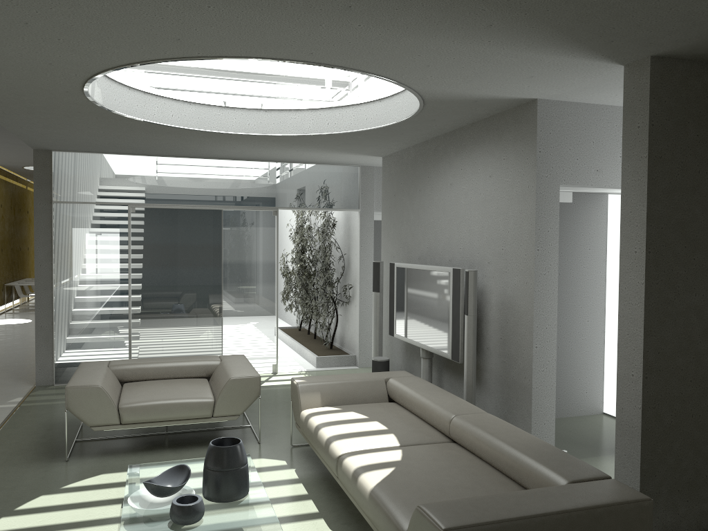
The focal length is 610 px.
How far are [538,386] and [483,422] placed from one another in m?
0.91

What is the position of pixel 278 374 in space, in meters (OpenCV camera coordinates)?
(-0.96, 1.38, 7.77)

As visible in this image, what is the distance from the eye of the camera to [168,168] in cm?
739

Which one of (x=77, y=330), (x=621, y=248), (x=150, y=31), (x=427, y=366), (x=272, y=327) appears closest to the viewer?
(x=150, y=31)

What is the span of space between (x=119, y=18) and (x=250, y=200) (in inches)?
192

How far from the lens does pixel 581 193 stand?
4.69m

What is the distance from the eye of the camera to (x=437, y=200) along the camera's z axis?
5.90 meters

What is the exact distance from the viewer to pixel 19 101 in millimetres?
4583

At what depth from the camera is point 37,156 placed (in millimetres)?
6954

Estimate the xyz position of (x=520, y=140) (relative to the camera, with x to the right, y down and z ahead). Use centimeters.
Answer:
(123, -93, 455)

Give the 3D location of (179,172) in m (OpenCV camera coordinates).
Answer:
(-2.12, -1.13, 7.43)

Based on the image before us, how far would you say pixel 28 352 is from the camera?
9.17 m

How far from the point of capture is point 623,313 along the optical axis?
3.55 metres

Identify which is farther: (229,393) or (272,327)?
(272,327)

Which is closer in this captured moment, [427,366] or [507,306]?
[507,306]

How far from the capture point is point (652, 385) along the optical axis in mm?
3437

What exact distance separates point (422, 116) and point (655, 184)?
2.09m

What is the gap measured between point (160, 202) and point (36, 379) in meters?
2.47

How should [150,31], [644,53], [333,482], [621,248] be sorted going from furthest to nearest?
[333,482]
[621,248]
[644,53]
[150,31]

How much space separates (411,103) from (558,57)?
66.2 inches

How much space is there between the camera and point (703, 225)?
3.51m

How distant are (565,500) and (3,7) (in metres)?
3.27

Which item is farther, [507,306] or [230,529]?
[507,306]
